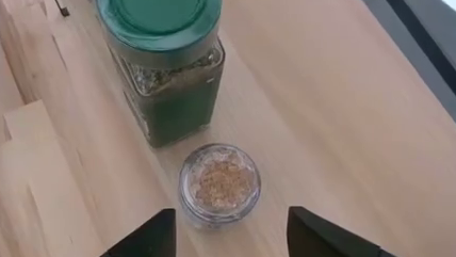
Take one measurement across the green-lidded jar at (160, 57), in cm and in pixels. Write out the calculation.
Actual size: about 4.6 cm
Edges: (115, 60), (224, 54)
Apparent size = sqrt((224 - 115)^2 + (60 - 54)^2) = 109 px
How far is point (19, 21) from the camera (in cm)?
40.6
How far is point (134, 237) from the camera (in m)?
0.084
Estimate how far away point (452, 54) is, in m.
1.408
